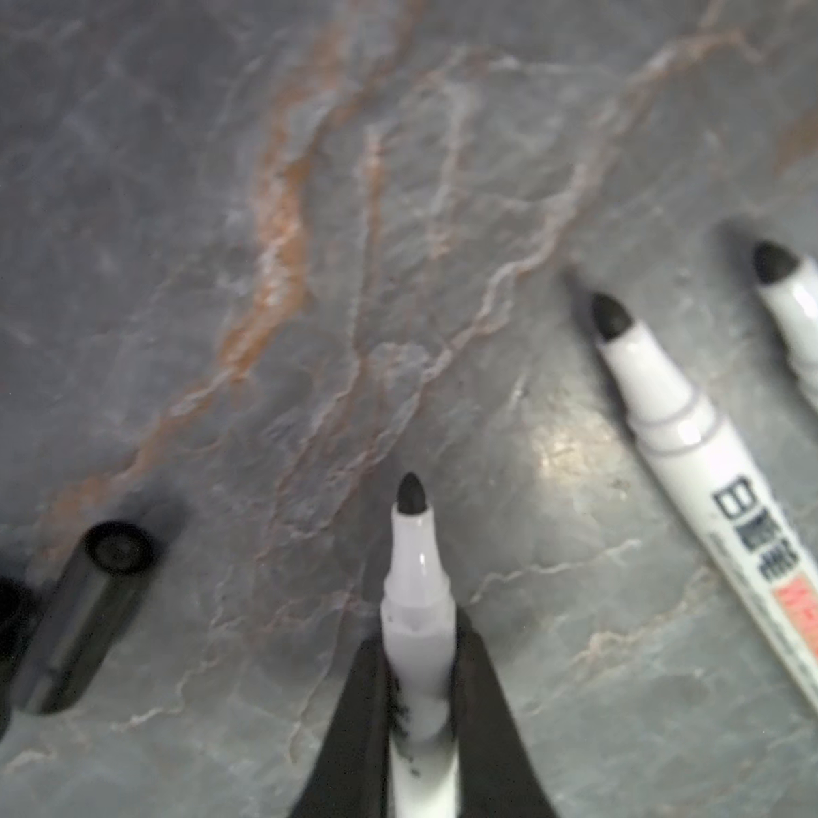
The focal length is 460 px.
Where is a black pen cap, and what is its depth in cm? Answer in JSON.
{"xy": [103, 581], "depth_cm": 7.9}
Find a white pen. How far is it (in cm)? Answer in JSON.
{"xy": [690, 444], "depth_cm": 7.2}
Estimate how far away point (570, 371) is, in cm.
7.9
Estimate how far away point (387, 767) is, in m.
0.065
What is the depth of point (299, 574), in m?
0.092
